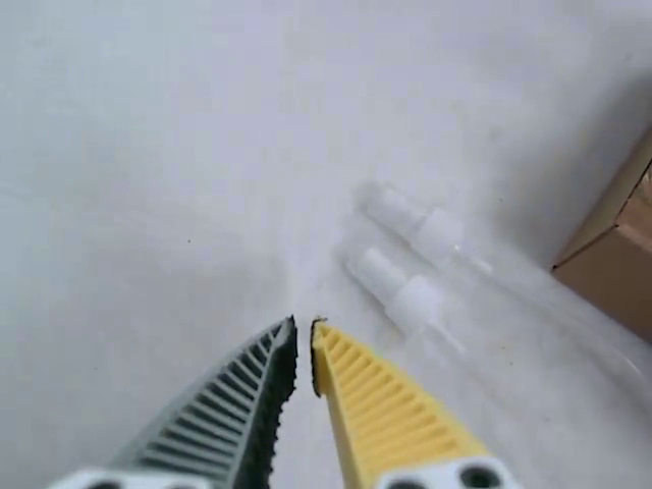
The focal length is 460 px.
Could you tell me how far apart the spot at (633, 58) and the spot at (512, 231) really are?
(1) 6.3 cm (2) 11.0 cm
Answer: (2)
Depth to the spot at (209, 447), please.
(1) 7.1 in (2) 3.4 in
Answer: (2)
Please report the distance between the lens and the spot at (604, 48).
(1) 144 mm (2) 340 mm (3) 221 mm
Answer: (3)
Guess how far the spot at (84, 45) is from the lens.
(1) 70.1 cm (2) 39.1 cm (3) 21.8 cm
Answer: (3)
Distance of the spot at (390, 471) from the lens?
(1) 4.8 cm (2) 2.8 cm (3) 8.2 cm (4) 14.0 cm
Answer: (3)
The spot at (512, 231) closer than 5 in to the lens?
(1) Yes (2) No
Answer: (2)
